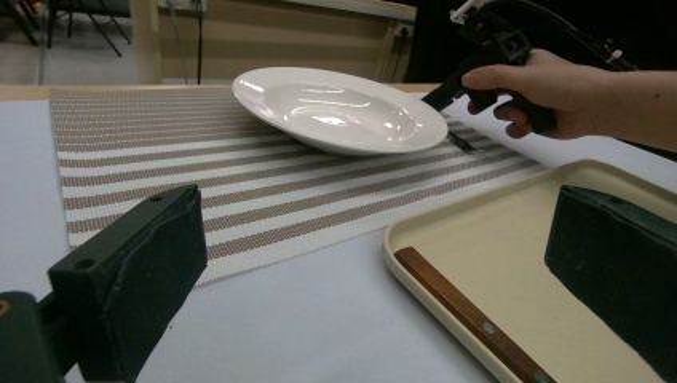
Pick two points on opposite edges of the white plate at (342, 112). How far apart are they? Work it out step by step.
Actual size ≈ 19.7 cm
Edge pixels: (233, 92), (444, 134)
Size in the image = √((444 - 233)² + (134 - 92)²) = 215 px
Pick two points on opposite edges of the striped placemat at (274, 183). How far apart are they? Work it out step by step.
Actual size ≈ 38.0 cm
Edge pixels: (62, 188), (514, 179)
Size in the image = √((514 - 62)² + (188 - 179)²) = 452 px
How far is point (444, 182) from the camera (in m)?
0.319
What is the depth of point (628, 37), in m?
1.027
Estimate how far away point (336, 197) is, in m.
0.262
